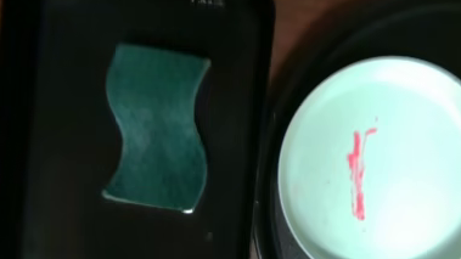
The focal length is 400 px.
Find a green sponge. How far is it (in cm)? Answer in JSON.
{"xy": [156, 75], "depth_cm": 28.5}
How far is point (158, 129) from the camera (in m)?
0.288
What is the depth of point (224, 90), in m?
0.320
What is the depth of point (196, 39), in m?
0.316
